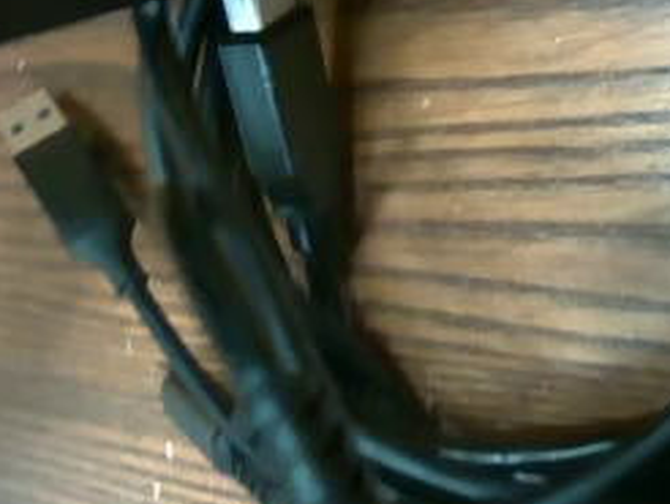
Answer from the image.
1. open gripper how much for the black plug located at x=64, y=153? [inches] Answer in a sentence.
The black plug located at x=64, y=153 has a width of 0.6 in.
